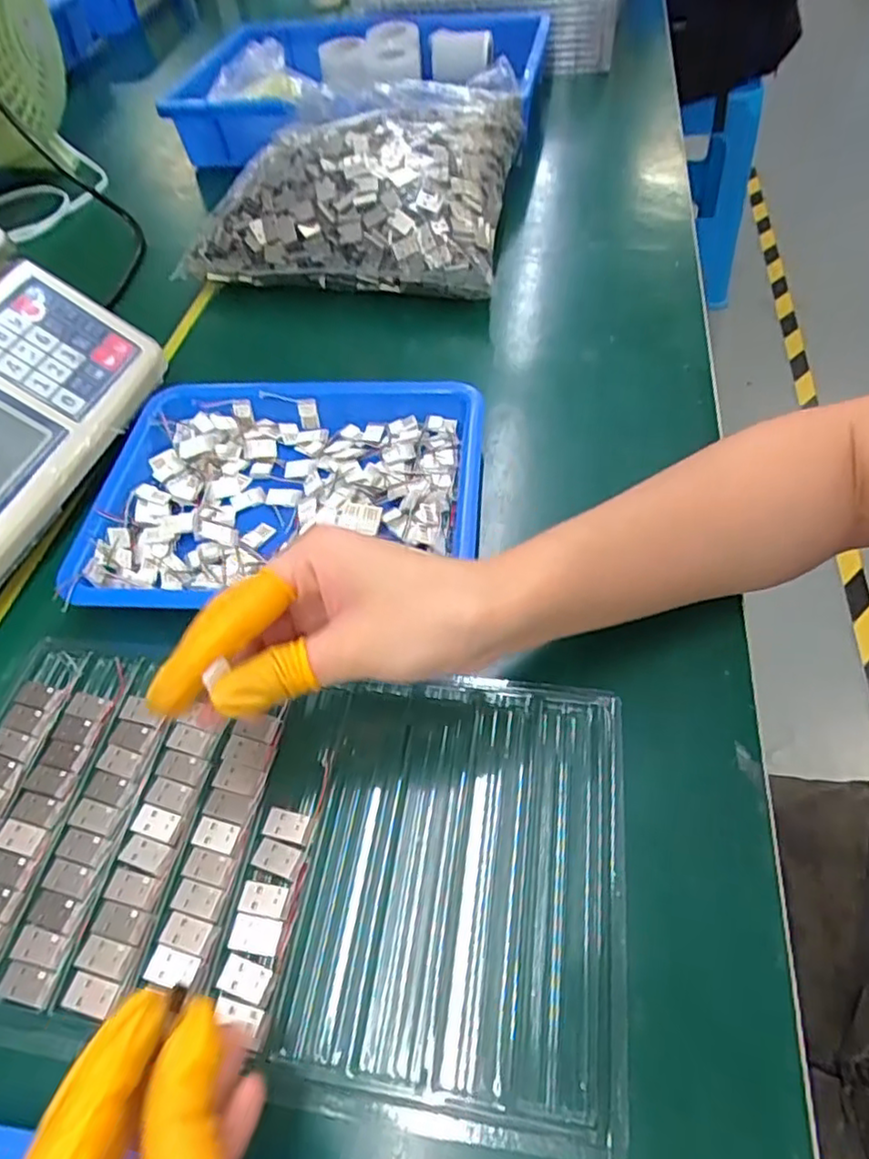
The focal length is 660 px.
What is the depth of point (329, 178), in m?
0.496
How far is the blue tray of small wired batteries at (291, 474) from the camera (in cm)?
37.6
